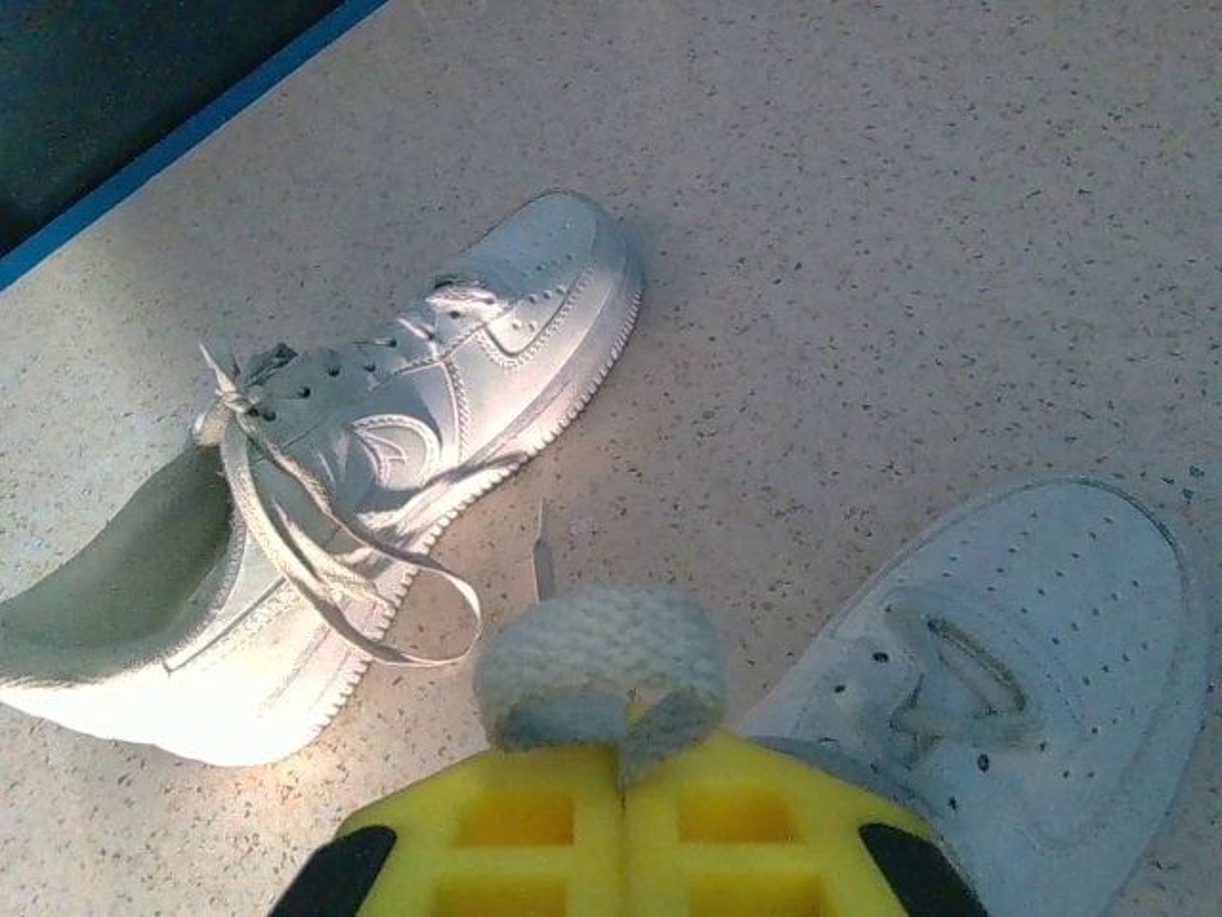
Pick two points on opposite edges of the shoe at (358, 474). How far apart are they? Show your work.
Actual span ≈ 26.7 cm
Edges: (144, 741), (582, 197)
Apparent span = √((582 - 144)² + (741 - 197)²) = 698 px
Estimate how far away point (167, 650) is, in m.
0.225
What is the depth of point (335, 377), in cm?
25.8
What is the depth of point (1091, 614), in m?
0.188
